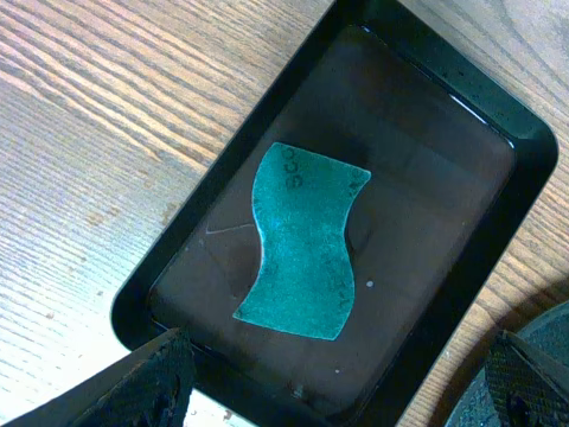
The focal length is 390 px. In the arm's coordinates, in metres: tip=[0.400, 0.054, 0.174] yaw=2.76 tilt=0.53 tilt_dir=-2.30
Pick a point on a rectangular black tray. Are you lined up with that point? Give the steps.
Rectangular black tray: pixel (378, 100)
Going straight down, the gripper lands at: (293, 276)
Gap right in the image ≈ 0.063 m
Gap up in the image ≈ 0.127 m
Image right, in the arm's axes = (cos(yaw), sin(yaw)) = (cos(2.76), sin(2.76)) = (-0.928, 0.372)
Image up, in the arm's axes = (-sin(yaw), cos(yaw)) = (-0.372, -0.928)
Move = gap right × image right + gap up × image up = 0.063 × (-0.928, 0.372) + 0.127 × (-0.372, -0.928) = (-0.106, -0.094) m
New position = tip + move = (0.400, 0.054) + (-0.106, -0.094) = (0.294, -0.040) m
Length of the move = √((-0.106)² + (-0.094)²) = 0.142 m
Lined up (within 0.02 m)? 0.142 ≥ 0.02, so no
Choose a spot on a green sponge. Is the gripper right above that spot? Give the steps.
Green sponge: pixel (307, 184)
Going straight down, the gripper lands at: (293, 276)
Gap right in the image ≈ 0.009 m
Gap up in the image ≈ 0.059 m
Image right, in the arm's axes = (cos(yaw), sin(yaw)) = (cos(2.76), sin(2.76)) = (-0.928, 0.372)
Image up, in the arm's axes = (-sin(yaw), cos(yaw)) = (-0.372, -0.928)
Move = gap right × image right + gap up × image up = 0.009 × (-0.928, 0.372) + 0.059 × (-0.372, -0.928) = (-0.030, -0.051) m
New position = tip + move = (0.400, 0.054) + (-0.030, -0.051) = (0.370, 0.003) m
Length of the move = √((-0.030)² + (-0.051)²) = 0.059 m
Lined up (within 0.02 m)? 0.059 ≥ 0.02, so no
